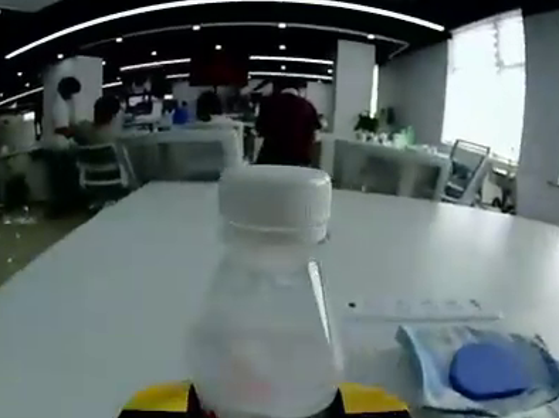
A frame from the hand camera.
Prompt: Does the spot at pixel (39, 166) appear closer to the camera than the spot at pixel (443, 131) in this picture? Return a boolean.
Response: True

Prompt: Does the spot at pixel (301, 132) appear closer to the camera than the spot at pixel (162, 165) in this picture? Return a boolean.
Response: False

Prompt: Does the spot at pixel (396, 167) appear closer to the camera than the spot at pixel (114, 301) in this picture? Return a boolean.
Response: False

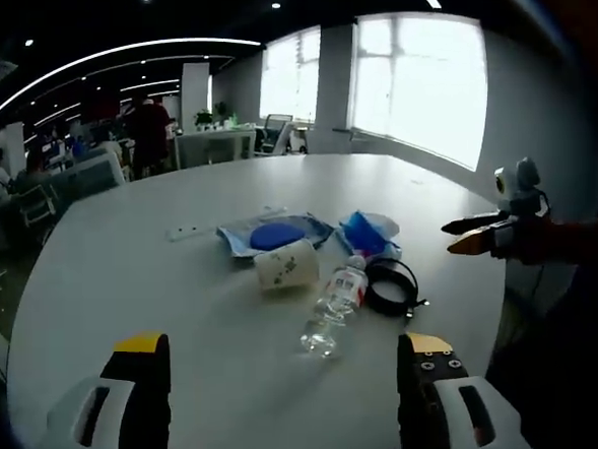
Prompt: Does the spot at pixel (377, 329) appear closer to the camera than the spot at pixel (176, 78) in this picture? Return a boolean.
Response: True

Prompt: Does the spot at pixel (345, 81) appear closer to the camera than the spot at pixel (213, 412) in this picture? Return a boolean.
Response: False

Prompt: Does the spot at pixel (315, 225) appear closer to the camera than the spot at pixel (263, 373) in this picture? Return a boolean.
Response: False

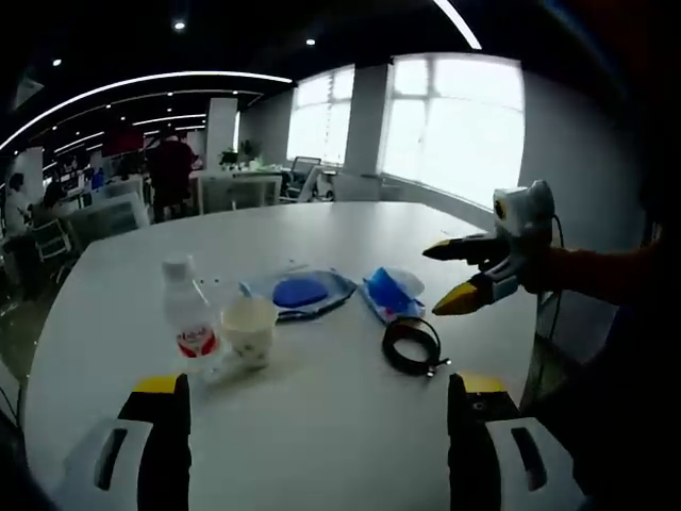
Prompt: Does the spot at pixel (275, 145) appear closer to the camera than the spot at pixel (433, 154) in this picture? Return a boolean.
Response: False

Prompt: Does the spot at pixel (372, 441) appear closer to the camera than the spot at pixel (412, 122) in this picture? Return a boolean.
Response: True

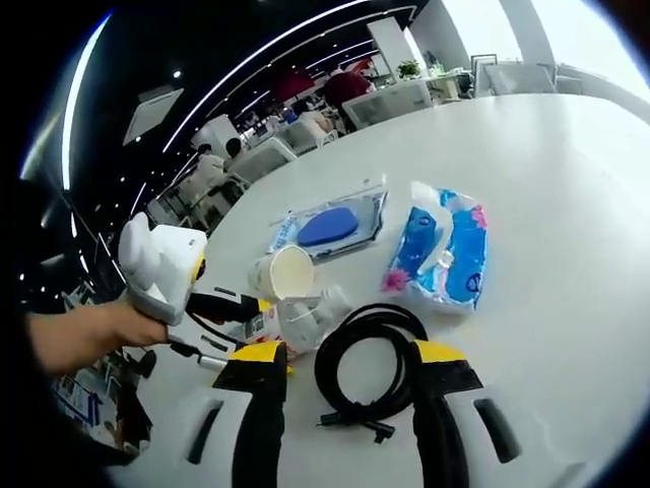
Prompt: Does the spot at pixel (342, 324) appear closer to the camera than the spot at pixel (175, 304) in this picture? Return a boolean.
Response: False

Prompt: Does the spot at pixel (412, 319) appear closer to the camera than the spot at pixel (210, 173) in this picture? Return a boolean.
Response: True

